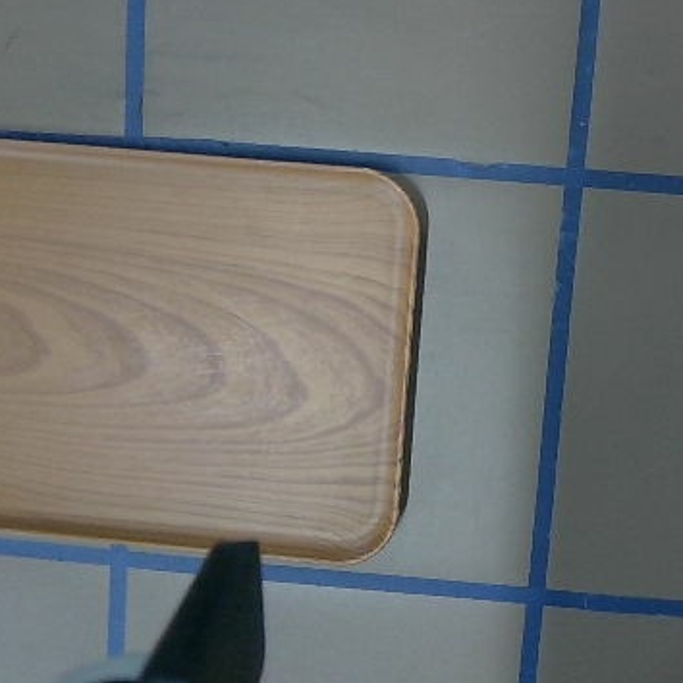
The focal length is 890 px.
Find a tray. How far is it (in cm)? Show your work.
Location: (126, 344)
Edges: (115, 538), (148, 150)
Apparent span = sqrt((148 - 115)^2 + (538 - 150)^2) = 389 px
Actual span: about 22.5 cm
Depth = focal length * actual span / apparent span = 890 * 22.5 / 389 = 51.5 cm
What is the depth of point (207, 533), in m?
0.514
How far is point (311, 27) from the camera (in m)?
0.483
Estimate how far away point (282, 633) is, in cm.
52.0
